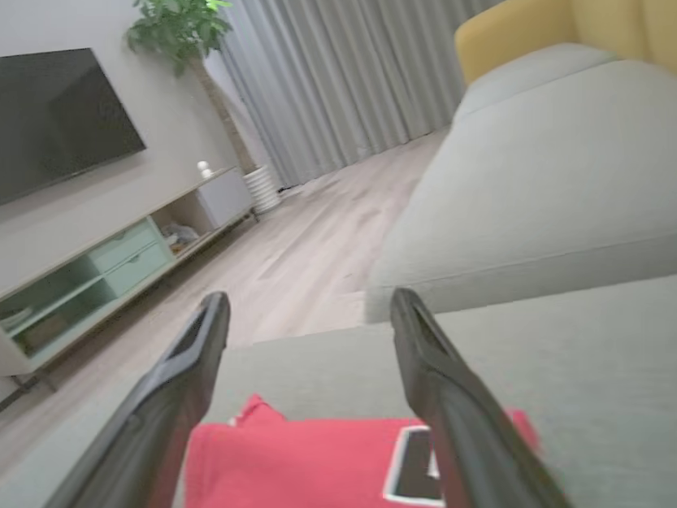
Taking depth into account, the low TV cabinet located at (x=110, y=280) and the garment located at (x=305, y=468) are 2142 mm apart.
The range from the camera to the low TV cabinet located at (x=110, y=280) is 1990 mm.
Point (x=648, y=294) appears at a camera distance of 297 mm.
